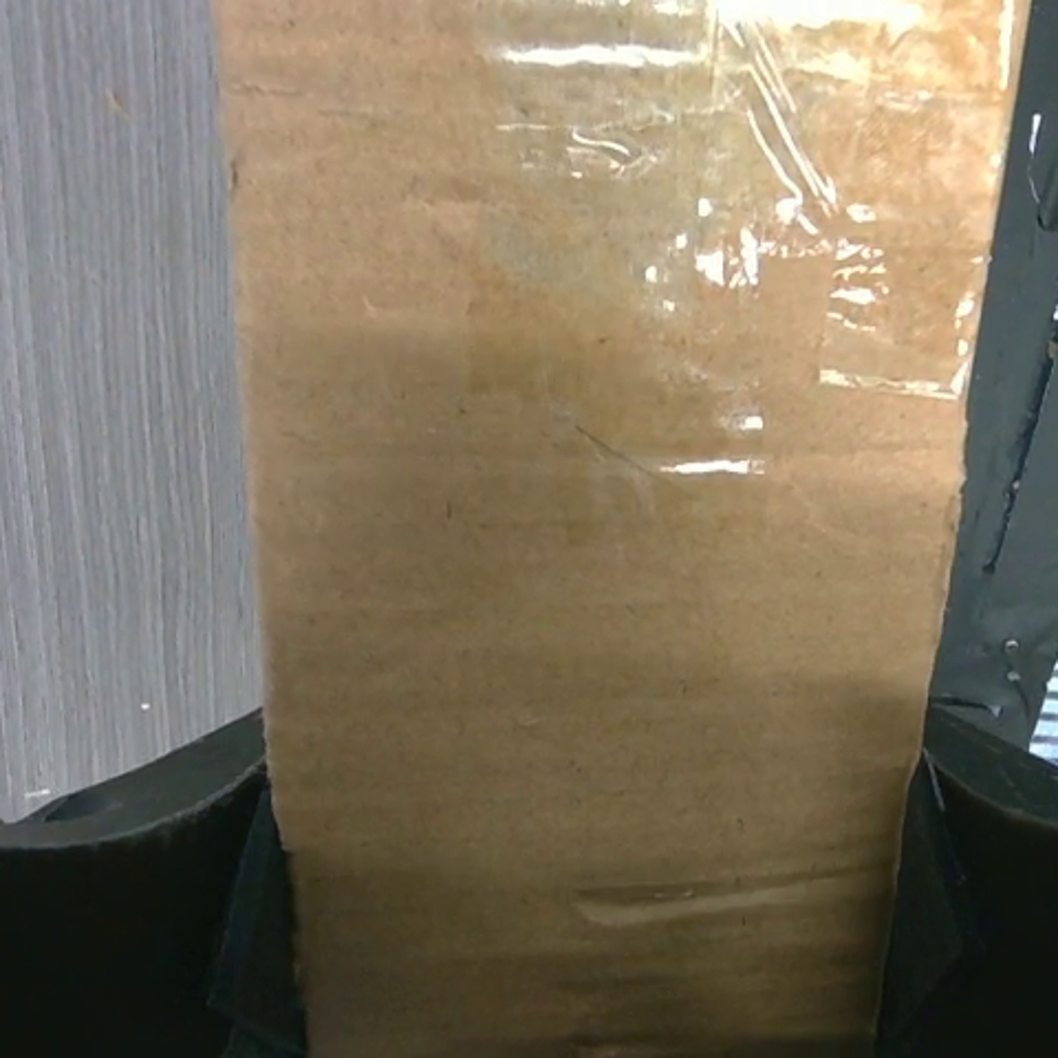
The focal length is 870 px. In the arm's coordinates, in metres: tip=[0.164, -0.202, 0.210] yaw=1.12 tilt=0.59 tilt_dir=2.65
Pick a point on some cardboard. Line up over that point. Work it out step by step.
Cardboard: pixel (611, 281)
Going straight down, the gripper lands at: (606, 639)
Offset right in the picture ≈ -0.001 m
Offset up in the picture ≈ 0.059 m
Picture right, in the arm's axes = (cos(yaw), sin(yaw)) = (cos(1.12), sin(1.12)) = (0.436, 0.900)
Picture up, in the arm's axes = (-sin(yaw), cos(yaw)) = (-0.900, 0.436)
Move = offset right × picture right + offset up × picture up = -0.001 × (0.436, 0.900) + 0.059 × (-0.900, 0.436) = (-0.054, 0.025) m
New position = tip + move = (0.164, -0.202) + (-0.054, 0.025) = (0.110, -0.177) m
Length of the move = √((-0.054)² + 0.025²) = 0.060 m
Lined up to begin with (within 0.02 m)? 0.060 ≥ 0.02, so no
